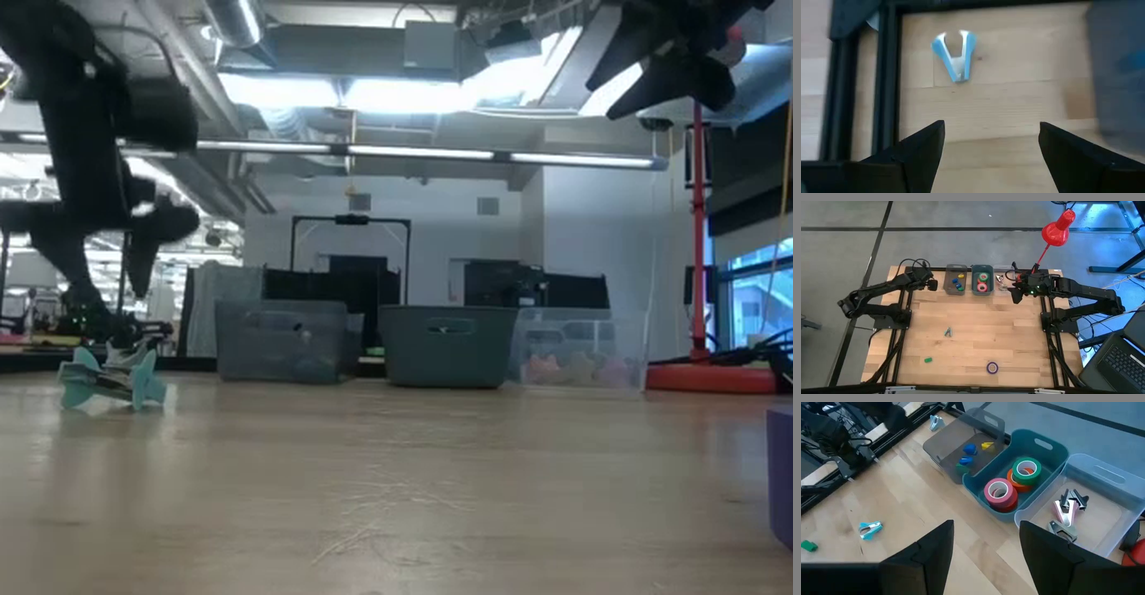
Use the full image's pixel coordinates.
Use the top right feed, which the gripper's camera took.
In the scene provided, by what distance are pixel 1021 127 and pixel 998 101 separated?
0.129ft

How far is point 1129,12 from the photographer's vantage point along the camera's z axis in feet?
0.685

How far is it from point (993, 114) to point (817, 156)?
7.96 inches

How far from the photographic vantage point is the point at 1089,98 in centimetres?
19.7

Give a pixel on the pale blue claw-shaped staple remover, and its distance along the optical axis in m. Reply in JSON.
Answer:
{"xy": [957, 64], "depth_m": 0.193}

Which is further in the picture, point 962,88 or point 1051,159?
point 962,88

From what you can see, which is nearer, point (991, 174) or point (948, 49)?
point (991, 174)

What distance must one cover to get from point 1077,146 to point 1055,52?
16.4 cm

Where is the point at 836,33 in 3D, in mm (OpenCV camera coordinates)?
(-157, -75, 196)

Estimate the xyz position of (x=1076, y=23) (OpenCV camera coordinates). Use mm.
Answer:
(126, -93, 213)

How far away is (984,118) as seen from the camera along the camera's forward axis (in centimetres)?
19.7

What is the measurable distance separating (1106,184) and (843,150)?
22.1 cm

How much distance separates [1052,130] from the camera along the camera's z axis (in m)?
0.090

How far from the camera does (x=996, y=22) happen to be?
216 millimetres

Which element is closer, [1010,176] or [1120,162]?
[1120,162]

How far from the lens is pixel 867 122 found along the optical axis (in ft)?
0.654

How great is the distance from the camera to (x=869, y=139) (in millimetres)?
195

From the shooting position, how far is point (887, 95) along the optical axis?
191 mm
